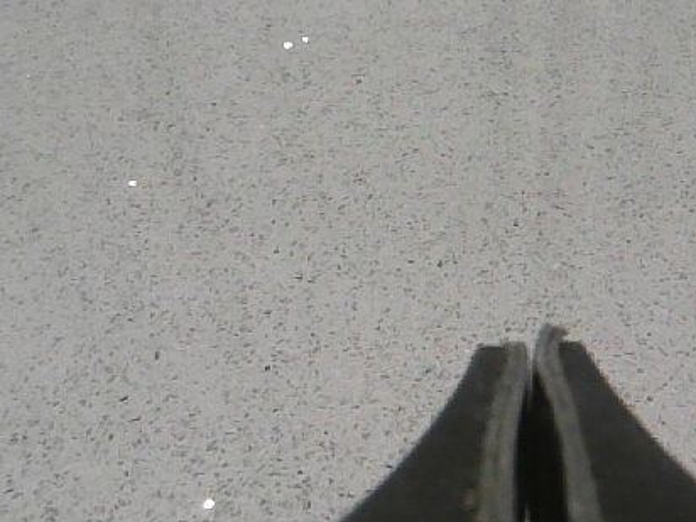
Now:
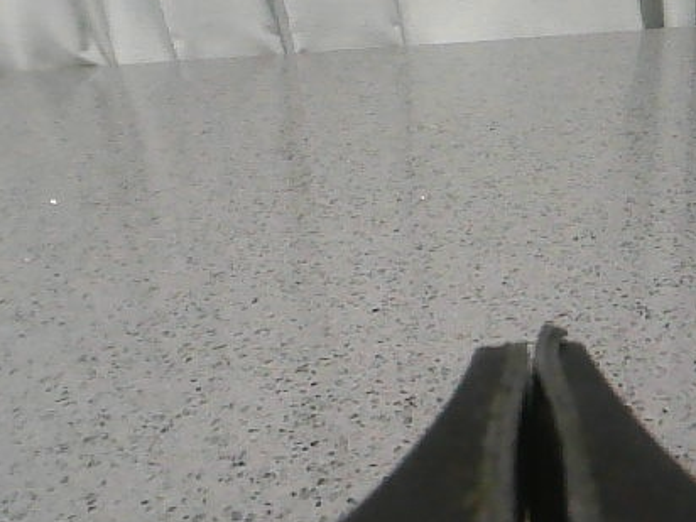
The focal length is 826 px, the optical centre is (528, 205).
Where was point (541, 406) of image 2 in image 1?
on the gripper
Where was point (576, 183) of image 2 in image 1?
[438, 173]
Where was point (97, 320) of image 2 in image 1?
[11, 375]
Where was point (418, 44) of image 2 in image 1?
out of view
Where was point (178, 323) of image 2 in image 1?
[88, 379]
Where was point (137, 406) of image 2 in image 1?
[74, 486]
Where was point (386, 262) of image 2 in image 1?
[268, 292]
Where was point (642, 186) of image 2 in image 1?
[497, 181]
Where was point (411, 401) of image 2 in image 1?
[304, 473]
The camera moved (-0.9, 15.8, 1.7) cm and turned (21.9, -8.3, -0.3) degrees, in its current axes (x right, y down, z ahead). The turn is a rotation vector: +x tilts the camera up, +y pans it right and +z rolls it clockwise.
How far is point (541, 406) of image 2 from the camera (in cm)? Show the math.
Same point in image 1: it moves with the camera, so can't triangulate
Estimated depth ≈ 10.5 cm
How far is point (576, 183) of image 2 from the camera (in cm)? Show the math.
Same point in image 1: (438, 173)
Lens distortion: small
Without the rotation = (438, 173) rotated by (-21.9, 8.3, 0.3) degrees = (557, 500)
Shift in y = 500 - 183 = 317 px
Pixels from centre = 500 - 205 = 295 px
Depth = (focal length * move down - pixels from centre * move ahead) / shift = (826 * 15.8 - 295 * 1.7) / 317 = (13050.8 - 501.5) / 317 = 12549.3 / 317 = 39.6 cm
